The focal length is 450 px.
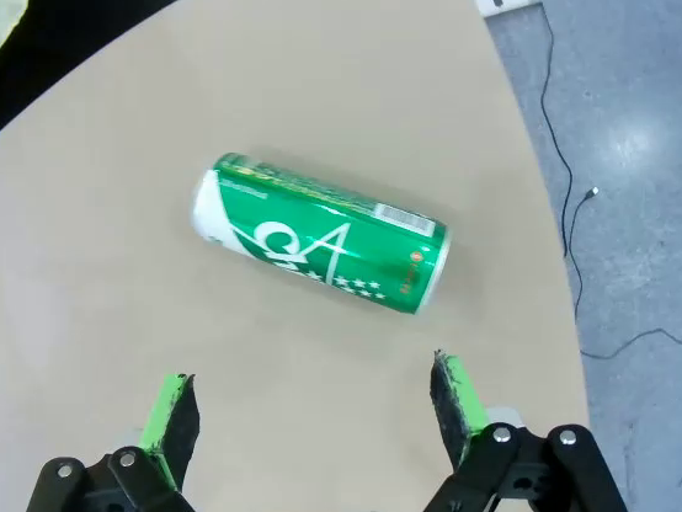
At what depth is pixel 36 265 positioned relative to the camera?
0.322 m

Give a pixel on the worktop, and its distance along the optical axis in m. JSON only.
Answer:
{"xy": [89, 321], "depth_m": 0.320}

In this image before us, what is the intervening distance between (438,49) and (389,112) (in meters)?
0.050

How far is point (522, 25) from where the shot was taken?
974 millimetres

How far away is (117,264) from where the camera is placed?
11.98 inches

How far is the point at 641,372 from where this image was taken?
1.049 meters

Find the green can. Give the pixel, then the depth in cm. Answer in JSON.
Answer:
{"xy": [321, 250], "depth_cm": 21.5}

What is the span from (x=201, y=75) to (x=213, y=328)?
6.82 inches

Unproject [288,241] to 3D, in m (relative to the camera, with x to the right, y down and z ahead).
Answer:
(-0.026, -0.007, 0.218)

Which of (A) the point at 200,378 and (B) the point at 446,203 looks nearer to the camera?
(B) the point at 446,203

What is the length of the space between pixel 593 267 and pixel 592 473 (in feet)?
3.739

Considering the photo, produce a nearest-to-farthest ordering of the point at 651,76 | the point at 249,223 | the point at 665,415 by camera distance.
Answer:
the point at 249,223 < the point at 651,76 < the point at 665,415

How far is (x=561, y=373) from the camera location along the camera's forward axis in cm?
26.1

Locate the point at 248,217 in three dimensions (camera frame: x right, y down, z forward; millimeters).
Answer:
(-47, -20, 220)

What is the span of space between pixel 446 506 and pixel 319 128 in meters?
0.229

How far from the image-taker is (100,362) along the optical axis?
325mm

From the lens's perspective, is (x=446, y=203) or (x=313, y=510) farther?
(x=313, y=510)

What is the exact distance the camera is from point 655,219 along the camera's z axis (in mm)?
982

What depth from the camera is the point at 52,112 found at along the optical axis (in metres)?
0.295
